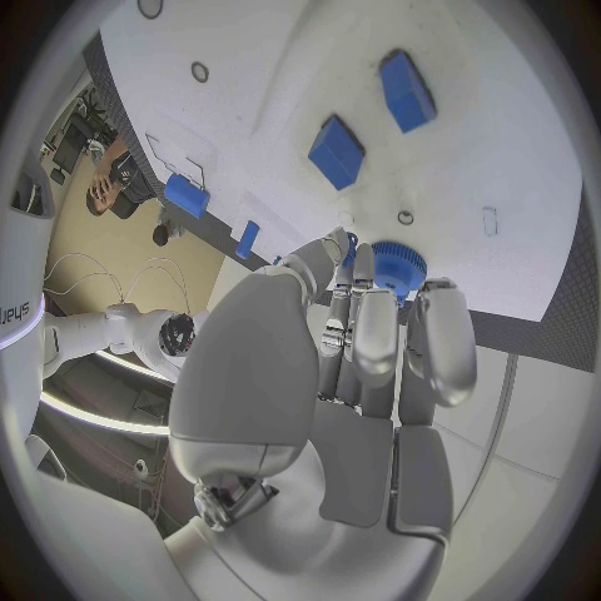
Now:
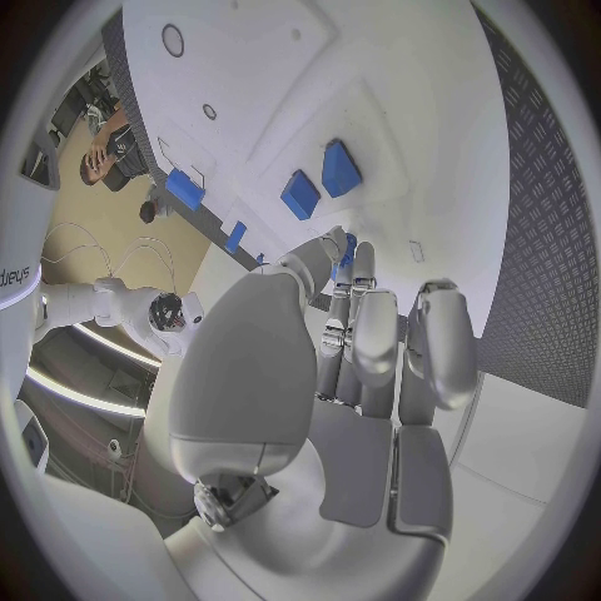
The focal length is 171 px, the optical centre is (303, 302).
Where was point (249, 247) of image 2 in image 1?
[264, 250]
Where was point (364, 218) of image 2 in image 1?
[425, 183]
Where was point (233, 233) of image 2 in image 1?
[243, 237]
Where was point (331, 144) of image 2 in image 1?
[388, 59]
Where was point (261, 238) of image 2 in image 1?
[277, 237]
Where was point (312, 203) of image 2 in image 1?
[357, 161]
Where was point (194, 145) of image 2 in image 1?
[187, 133]
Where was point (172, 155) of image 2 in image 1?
[164, 153]
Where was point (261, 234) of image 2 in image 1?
[277, 232]
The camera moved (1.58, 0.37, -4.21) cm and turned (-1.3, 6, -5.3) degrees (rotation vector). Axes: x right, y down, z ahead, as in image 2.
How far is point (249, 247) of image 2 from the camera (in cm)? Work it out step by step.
Match in image 1: (264, 250)
Lens distortion: too large to triangulate
Depth ≈ 29.5 cm
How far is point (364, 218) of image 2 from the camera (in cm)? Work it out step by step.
Match in image 1: (425, 183)
Lens distortion: too large to triangulate
Depth ≈ 11.6 cm
